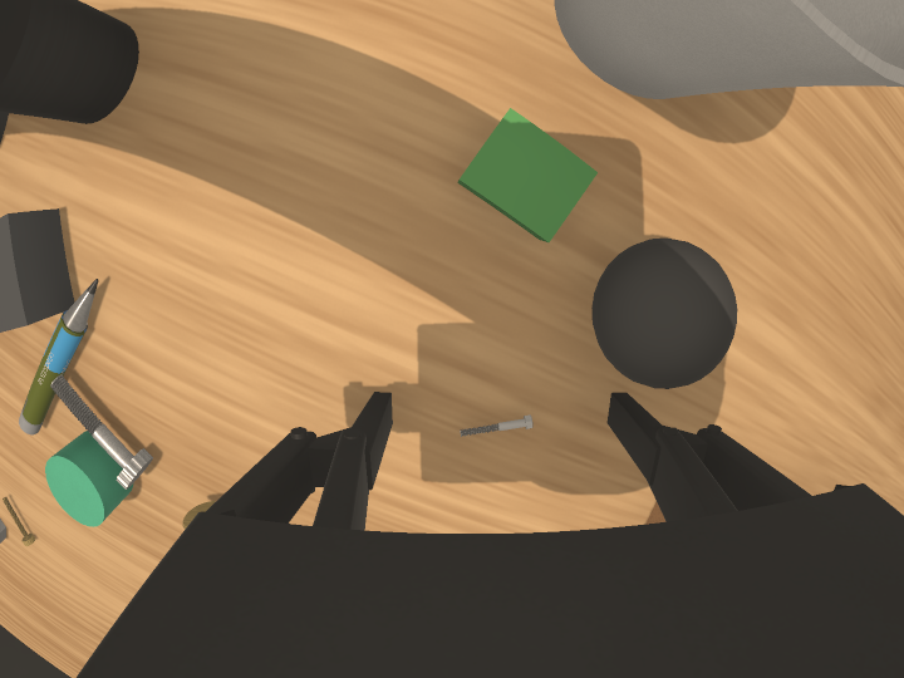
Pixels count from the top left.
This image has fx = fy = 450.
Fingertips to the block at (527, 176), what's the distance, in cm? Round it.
8 centimetres

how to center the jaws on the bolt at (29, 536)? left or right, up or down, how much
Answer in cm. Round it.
left by 28 centimetres, down by 10 centimetres

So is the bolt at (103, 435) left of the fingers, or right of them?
left

